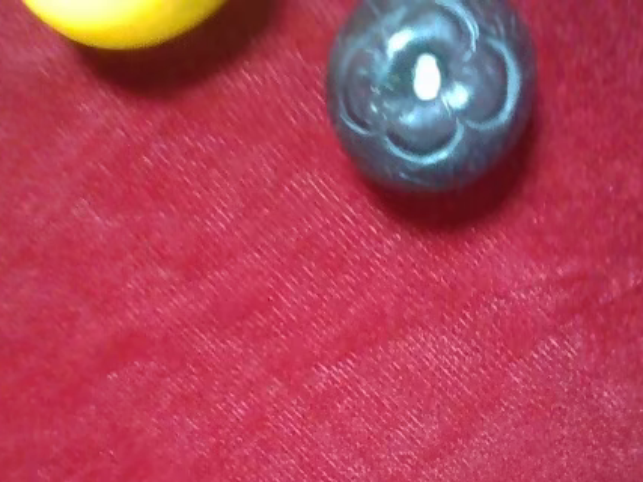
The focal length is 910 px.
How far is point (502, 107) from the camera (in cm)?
24.3
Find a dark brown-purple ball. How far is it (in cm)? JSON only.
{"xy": [429, 76], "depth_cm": 24.0}
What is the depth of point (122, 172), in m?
0.31
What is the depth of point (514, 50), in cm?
24.0
